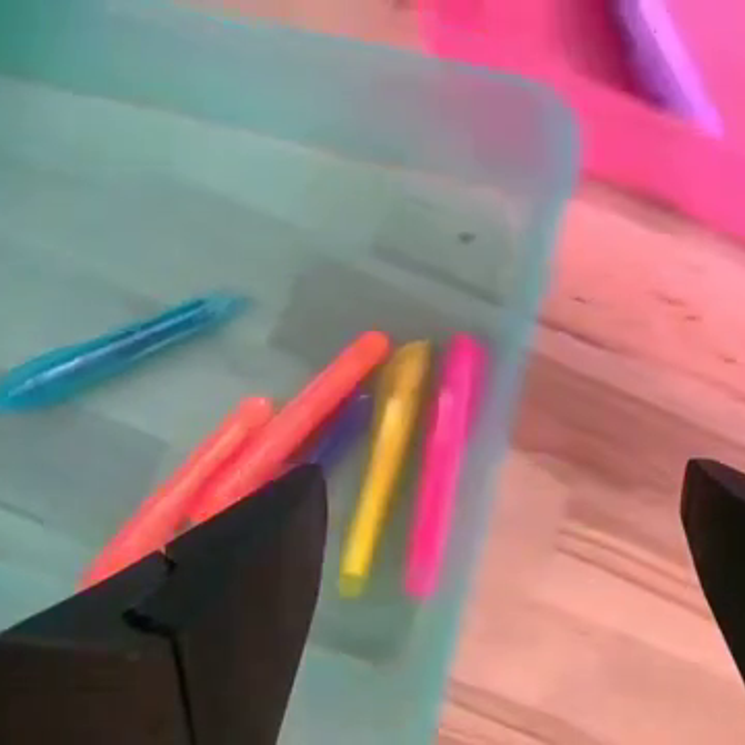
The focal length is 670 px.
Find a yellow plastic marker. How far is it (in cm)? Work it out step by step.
Pixel: (404, 373)
Endpoints: (354, 594), (410, 343)
Size in the image = √((410 − 354)² + (594 − 343)²) = 257 px
Physical size ≈ 8.7 cm
Depth = focal length × physical size / size in the image = 670 × 8.7 / 257 = 22.7 cm
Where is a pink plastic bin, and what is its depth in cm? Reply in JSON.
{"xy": [735, 179], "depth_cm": 19.8}
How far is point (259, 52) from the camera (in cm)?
24.0
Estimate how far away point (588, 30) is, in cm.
23.9
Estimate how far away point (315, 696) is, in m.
0.225
